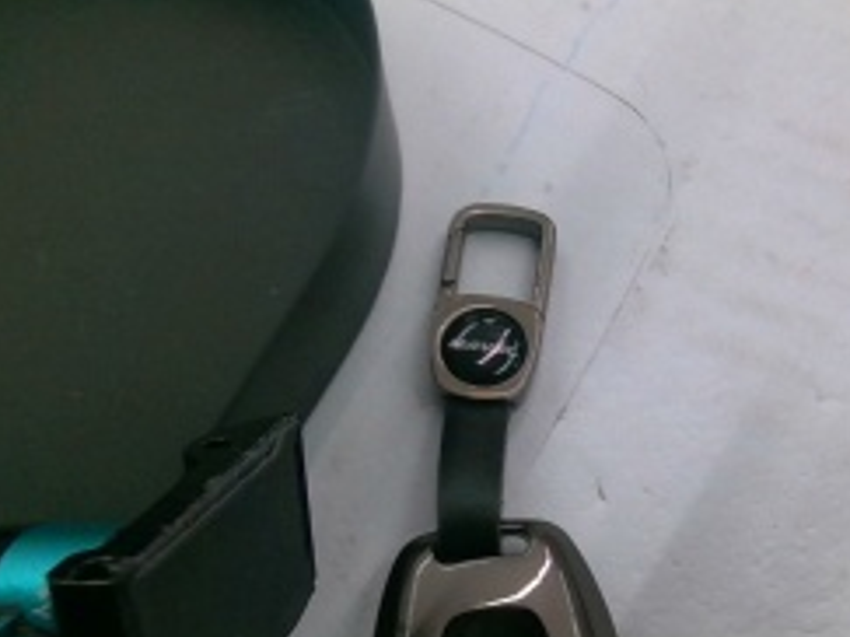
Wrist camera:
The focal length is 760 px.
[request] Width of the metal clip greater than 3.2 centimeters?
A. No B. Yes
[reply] A
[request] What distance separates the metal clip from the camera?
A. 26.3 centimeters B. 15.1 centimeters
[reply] B
